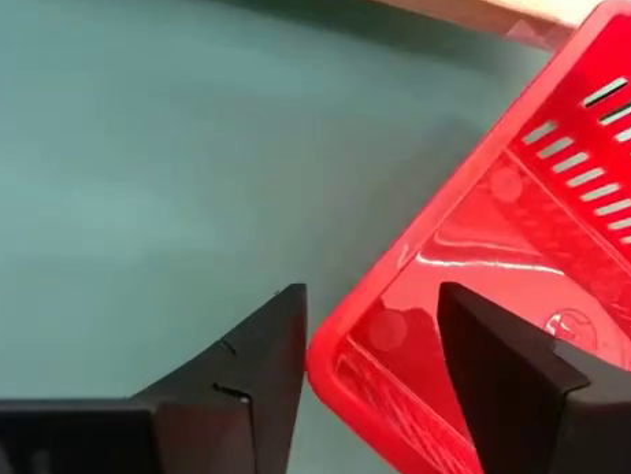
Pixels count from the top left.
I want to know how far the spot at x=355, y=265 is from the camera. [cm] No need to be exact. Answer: 15 cm
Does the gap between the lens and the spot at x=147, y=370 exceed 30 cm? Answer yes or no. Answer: no
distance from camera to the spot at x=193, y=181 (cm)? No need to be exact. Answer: 15 cm
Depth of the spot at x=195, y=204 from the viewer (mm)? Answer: 148 mm
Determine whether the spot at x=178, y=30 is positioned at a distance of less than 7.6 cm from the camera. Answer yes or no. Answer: no
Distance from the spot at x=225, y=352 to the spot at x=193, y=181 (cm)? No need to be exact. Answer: 9 cm
